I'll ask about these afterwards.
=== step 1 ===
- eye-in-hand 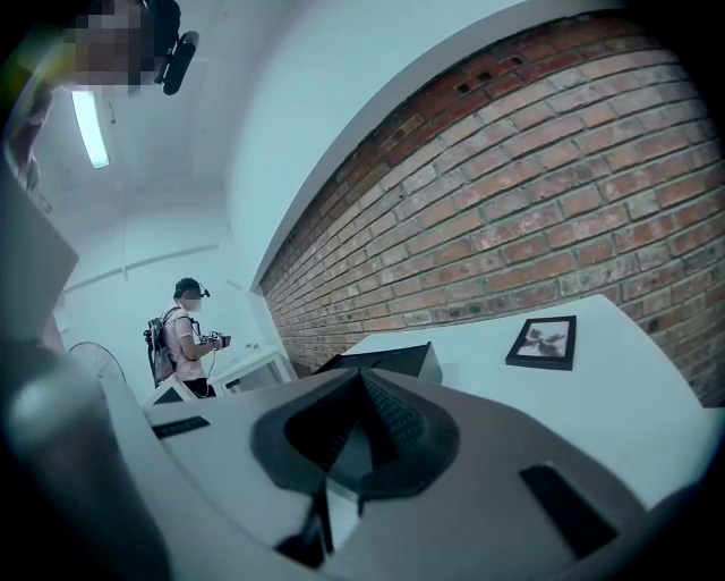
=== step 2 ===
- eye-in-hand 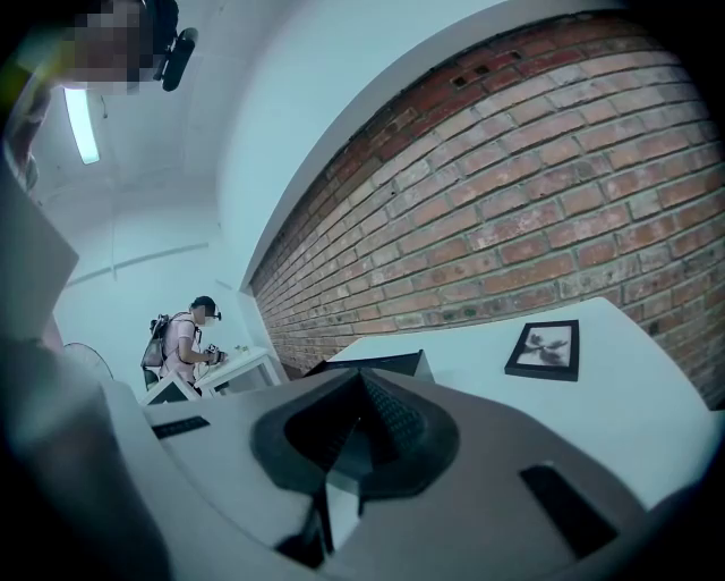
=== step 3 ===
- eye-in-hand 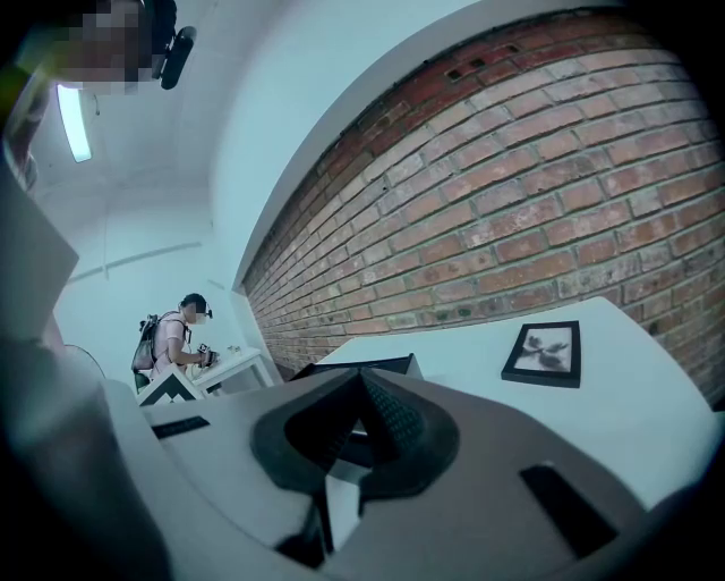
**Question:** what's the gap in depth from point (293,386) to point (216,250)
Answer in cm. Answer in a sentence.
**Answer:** The range offset of point (216,250) beyond point (293,386) is 159.3 cm.

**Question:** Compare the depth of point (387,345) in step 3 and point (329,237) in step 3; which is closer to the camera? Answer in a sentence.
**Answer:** Looking at point (387,345) in step 3 and point (329,237) in step 3, the camera sits closer to point (387,345) in step 3.

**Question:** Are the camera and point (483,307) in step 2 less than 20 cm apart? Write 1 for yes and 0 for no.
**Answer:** 0

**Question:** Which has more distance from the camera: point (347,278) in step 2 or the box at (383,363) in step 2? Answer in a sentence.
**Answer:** Ranking the box at (383,363) in step 2 and point (347,278) in step 2 by depth, the farther comes out as point (347,278) in step 2.

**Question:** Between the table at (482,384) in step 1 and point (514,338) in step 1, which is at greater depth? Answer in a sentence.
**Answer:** When the table at (482,384) in step 1 and point (514,338) in step 1 are compared by camera distance, the farther is point (514,338) in step 1.

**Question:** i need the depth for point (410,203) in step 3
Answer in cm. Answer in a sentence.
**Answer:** The photo places point (410,203) in step 3 at a depth of 42.1 cm.

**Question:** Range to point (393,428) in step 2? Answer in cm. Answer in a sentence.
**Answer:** The estimated depth of point (393,428) in step 2 from the camera is 7.0 cm.

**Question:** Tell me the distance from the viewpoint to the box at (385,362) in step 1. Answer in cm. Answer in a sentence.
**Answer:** From the lens, the box at (385,362) in step 1 is about 30.4 cm away.

